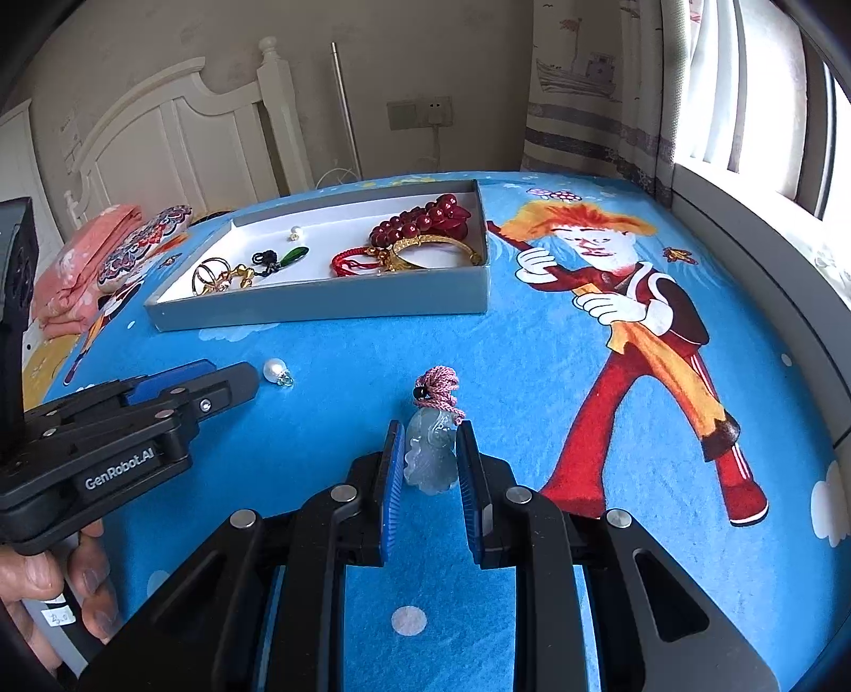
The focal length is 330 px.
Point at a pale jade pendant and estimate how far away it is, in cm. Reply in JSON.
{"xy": [431, 453], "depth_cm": 11.8}
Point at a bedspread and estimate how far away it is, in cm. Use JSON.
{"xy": [532, 373], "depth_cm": 16.1}
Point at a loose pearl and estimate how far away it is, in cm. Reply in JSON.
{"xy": [275, 370], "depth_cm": 16.9}
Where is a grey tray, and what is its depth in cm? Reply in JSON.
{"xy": [330, 306], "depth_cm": 19.7}
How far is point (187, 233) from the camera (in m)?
0.42
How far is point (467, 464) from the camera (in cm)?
8.9
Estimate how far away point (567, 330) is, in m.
0.18
